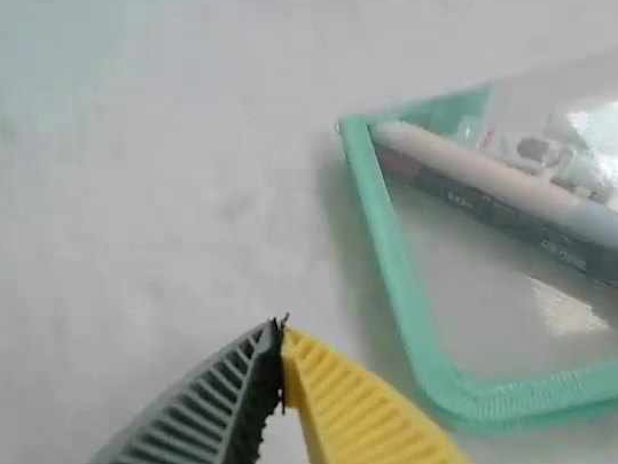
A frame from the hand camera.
> What's the depth to the spot at pixel x=80, y=140? Report lengths in m. Roughly is fine. Return JSON.
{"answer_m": 0.26}
> Taking 0.63m as the threshold, is the spot at pixel x=59, y=113 beyond it from the camera? Return JSON.
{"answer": false}
> What is the distance between the camera and the spot at pixel x=555, y=458? Report lengths in m. Roughly is fine. Return JSON.
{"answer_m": 0.16}
